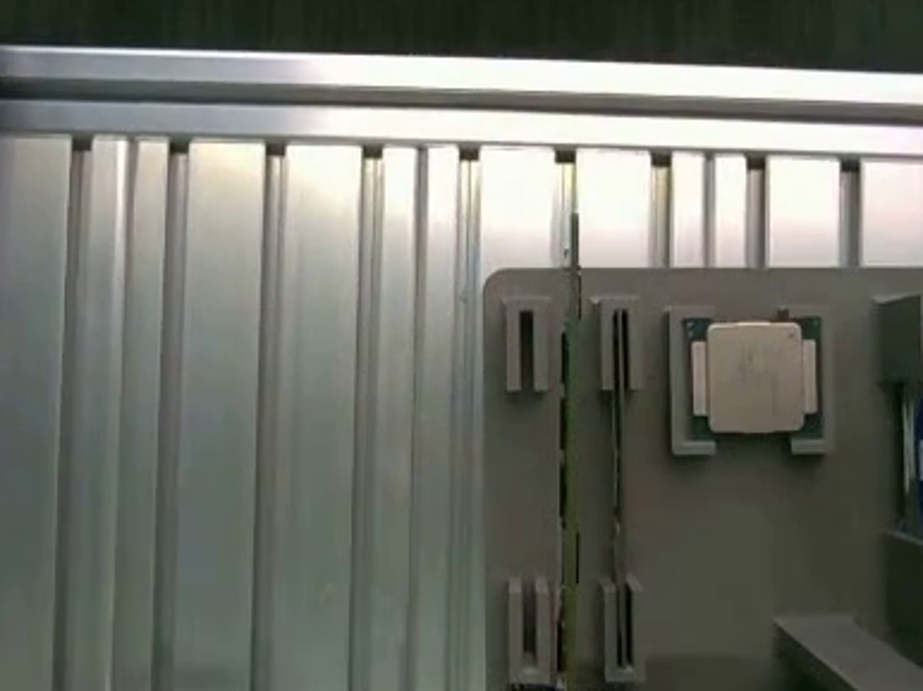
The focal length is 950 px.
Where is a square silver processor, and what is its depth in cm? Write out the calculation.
Position in the image: (754, 359)
Edges: (755, 323), (755, 433)
Size in pixels = 433 - 323 = 110 px
Real size ≈ 4.3 cm
Distance from the camera = focal length * real size / size in pixels = 950 * 4.3 / 110 = 37.1 cm
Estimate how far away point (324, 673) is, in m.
0.38
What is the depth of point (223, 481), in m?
0.38
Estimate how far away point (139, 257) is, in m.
0.38
